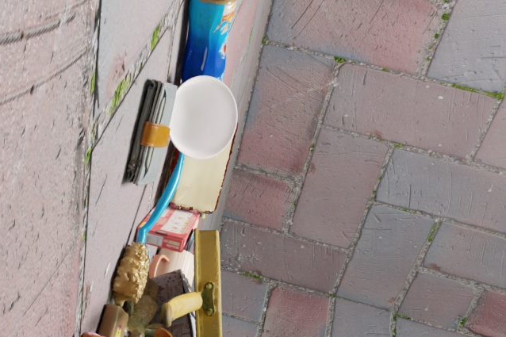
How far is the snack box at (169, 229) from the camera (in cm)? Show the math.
Edge pixels: (148, 231), (190, 244)
Actual size: about 6.9 cm
Apparent size = sqrt((190 - 148)^2 + (244 - 231)^2) = 44 px
Focal length: about 730 px
Distance = focal length * actual size / apparent size = 730 * 6.9 / 44 = 114.5 cm
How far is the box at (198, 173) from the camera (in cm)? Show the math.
Edge pixels: (234, 136), (214, 211)
Actual size: about 12.9 cm
Apparent size = sqrt((234 - 214)^2 + (211 - 136)^2) = 78 px
Distance = focal length * actual size / apparent size = 730 * 12.9 / 78 = 120.7 cm
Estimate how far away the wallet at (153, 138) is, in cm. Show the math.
Edge pixels: (163, 82), (140, 185)
Actual size: about 13.3 cm
Apparent size = sqrt((163 - 140)^2 + (185 - 82)^2) = 106 px
Distance = focal length * actual size / apparent size = 730 * 13.3 / 106 = 91.6 cm
